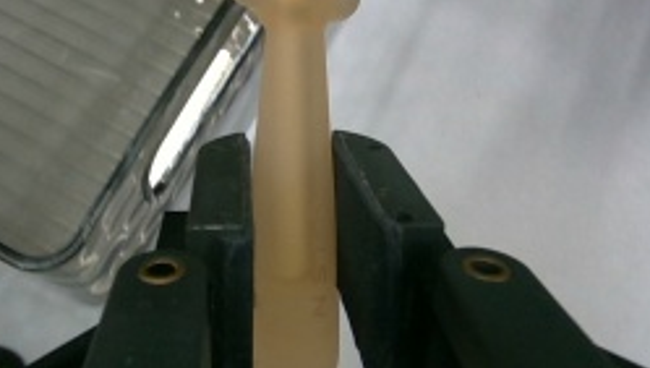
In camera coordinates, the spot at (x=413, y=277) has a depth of 72 mm.
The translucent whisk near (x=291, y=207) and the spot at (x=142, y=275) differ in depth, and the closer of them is the spot at (x=142, y=275).
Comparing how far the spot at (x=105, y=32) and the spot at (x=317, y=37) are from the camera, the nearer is the spot at (x=317, y=37).
